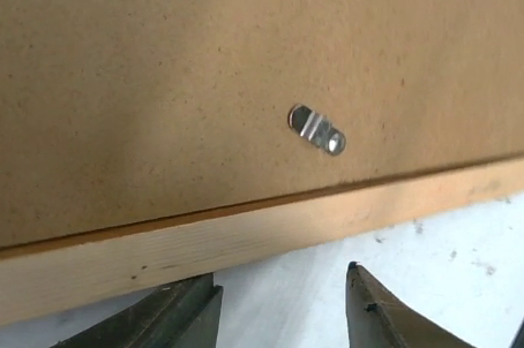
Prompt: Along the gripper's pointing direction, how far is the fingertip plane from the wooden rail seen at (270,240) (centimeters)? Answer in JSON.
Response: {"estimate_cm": 1.0}

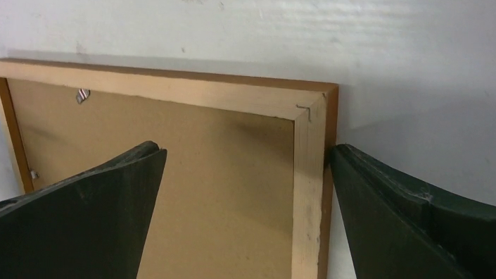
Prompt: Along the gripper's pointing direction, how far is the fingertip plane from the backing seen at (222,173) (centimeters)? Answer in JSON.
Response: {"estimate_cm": 1.0}

